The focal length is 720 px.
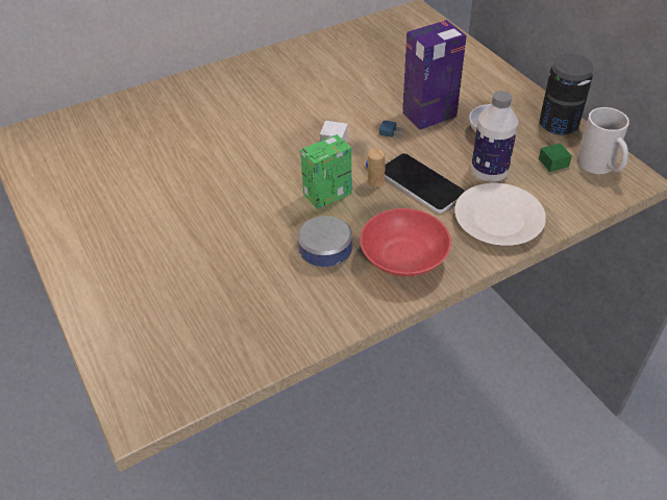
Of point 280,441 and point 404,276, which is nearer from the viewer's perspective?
point 404,276

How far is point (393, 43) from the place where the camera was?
1.547 metres

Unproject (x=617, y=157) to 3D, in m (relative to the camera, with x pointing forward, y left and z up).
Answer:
(1.232, -0.493, 0.160)

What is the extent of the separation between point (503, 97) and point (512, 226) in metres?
0.207

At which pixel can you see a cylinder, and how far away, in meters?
[376, 167], 1.196 meters

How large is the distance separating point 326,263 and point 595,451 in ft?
3.782

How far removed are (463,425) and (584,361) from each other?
0.381m

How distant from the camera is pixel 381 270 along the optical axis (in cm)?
106.2

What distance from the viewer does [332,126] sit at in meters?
1.286

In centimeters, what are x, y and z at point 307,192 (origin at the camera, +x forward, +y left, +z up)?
(119.6, 4.2, 9.6)

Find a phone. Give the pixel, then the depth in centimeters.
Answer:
[422,182], 122.2 centimeters

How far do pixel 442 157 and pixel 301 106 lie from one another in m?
0.302

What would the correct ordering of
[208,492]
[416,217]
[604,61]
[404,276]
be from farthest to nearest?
1. [208,492]
2. [604,61]
3. [416,217]
4. [404,276]

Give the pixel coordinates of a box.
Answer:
(326, 171)

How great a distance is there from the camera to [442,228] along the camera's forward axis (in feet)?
3.636

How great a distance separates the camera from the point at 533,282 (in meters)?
2.036

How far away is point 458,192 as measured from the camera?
120.4 centimetres

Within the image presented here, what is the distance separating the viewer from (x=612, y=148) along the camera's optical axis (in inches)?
47.19

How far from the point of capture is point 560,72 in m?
1.231

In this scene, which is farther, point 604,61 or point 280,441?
point 280,441

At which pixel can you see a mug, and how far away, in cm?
[603,142], 119.0 cm
